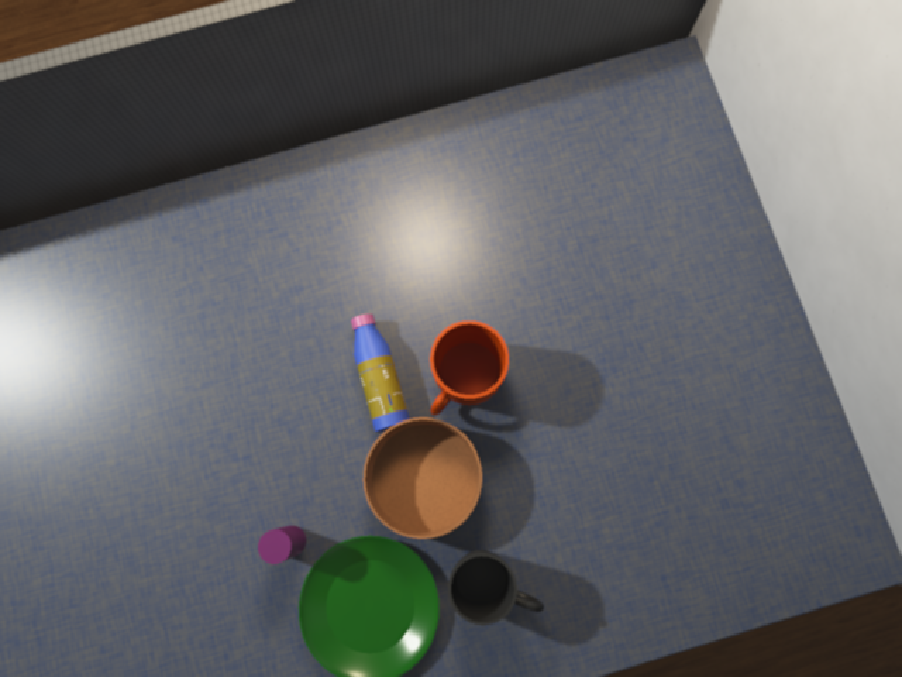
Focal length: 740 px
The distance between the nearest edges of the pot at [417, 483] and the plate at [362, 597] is 14 millimeters.
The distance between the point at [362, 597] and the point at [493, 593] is 161 millimeters.
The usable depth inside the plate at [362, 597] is 15 millimeters.
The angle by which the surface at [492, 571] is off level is 0°.
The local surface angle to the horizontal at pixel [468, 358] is 0°.
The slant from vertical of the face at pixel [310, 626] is 60°.
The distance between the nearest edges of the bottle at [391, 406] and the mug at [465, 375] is 33 millimeters.
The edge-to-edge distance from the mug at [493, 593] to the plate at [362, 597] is 20 millimeters.
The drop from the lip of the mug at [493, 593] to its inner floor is 89 millimeters.
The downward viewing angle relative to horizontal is 79°.
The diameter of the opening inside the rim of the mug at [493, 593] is 70 millimeters.
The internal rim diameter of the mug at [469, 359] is 83 millimeters.
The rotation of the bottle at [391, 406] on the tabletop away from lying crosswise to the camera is 73°.
